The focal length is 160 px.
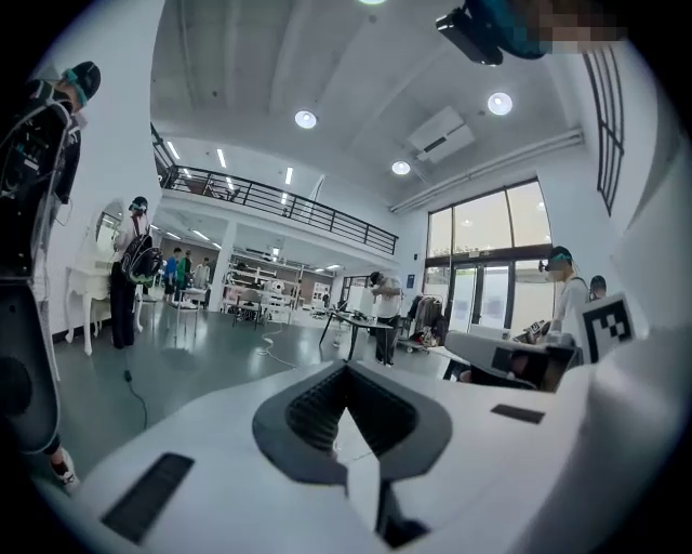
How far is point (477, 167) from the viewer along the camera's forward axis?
288.3 centimetres

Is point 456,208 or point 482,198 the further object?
point 456,208

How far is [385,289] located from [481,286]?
8.889 feet

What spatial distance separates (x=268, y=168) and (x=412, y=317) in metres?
7.413

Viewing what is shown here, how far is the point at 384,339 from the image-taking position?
2.397m

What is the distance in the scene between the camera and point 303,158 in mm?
4387

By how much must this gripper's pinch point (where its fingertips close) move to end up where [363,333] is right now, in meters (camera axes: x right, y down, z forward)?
(0.576, 1.683, 4.807)

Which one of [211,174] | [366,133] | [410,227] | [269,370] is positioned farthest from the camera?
[410,227]

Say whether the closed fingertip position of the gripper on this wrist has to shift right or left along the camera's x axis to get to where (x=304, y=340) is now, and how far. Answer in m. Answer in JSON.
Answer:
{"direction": "left", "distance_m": 0.841}

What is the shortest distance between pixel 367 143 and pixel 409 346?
6.071m

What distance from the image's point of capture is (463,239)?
3851 mm

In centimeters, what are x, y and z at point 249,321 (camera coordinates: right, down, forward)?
(-231.8, 106.1, 356.1)

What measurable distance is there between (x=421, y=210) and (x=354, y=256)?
9.377ft

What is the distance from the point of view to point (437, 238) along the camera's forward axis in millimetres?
4602

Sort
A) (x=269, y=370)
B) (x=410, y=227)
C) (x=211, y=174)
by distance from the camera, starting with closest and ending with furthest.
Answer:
(x=269, y=370), (x=211, y=174), (x=410, y=227)

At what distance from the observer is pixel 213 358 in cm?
153.9

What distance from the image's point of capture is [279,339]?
2930mm

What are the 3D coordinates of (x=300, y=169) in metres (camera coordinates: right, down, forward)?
(-1.687, -4.088, 5.362)

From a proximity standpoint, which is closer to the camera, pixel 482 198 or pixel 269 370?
pixel 269 370

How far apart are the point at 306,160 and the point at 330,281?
560.7cm

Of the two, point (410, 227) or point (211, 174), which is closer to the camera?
point (211, 174)

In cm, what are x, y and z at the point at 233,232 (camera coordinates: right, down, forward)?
(-276.9, -114.1, 350.8)

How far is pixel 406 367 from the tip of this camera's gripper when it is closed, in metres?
3.041

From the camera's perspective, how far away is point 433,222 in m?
4.829

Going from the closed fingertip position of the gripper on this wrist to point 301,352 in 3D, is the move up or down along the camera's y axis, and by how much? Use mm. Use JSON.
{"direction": "down", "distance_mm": 1166}

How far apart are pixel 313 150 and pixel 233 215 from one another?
10.569 ft

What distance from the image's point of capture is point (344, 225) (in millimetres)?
5019
